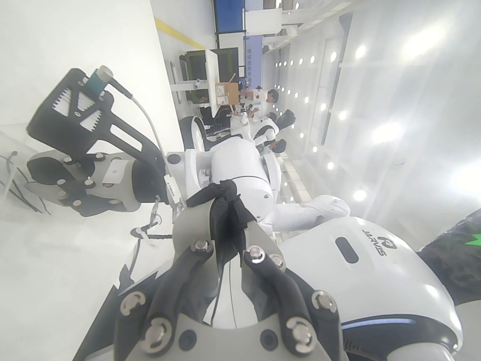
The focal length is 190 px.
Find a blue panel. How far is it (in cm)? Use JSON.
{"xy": [226, 3], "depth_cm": 429.7}
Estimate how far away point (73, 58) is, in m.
0.303
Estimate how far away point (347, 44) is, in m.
4.629
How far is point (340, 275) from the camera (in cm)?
38.2
